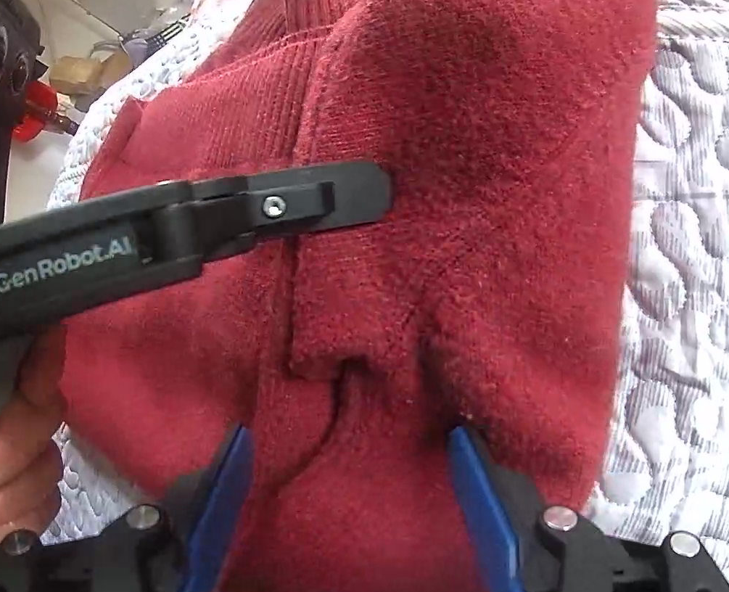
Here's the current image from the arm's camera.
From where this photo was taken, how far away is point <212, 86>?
26.2cm

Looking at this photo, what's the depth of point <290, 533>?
12.5cm

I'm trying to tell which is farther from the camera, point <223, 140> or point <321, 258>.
Point <223, 140>

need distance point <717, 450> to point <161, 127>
37.2cm

